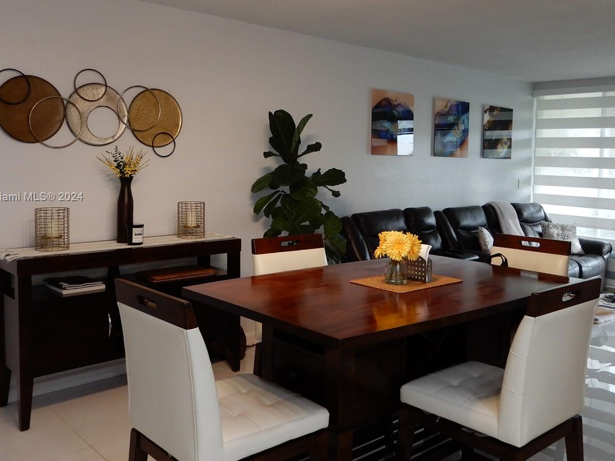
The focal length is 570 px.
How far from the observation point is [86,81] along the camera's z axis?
363 centimetres

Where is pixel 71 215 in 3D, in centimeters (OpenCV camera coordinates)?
(-149, -10, 366)

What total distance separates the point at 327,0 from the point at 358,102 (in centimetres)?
162

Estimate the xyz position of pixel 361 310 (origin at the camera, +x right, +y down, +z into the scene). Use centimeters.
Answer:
(20, 29, 210)

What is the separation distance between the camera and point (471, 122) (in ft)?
21.2

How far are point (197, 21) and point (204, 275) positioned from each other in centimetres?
184

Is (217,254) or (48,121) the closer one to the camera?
(48,121)

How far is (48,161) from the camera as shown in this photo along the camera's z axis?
3.55 metres

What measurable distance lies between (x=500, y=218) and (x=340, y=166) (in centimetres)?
237

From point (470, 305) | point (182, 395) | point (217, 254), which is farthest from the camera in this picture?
point (217, 254)

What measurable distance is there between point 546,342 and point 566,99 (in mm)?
6150

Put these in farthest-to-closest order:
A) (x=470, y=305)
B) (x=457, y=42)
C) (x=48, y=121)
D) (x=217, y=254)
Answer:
(x=457, y=42), (x=217, y=254), (x=48, y=121), (x=470, y=305)

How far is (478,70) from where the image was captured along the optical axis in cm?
637

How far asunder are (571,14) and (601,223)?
371 cm

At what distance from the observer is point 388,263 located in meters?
2.69

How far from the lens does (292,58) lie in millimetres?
4677

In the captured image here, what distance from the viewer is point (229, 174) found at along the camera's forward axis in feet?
14.4

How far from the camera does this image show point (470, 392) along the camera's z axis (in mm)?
2071

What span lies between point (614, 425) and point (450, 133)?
375 cm

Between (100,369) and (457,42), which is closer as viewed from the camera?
(100,369)

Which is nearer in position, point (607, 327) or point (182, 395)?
point (182, 395)

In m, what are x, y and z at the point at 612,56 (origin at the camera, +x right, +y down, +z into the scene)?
(2.99, -1.70, 5.33)

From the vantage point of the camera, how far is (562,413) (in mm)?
2009
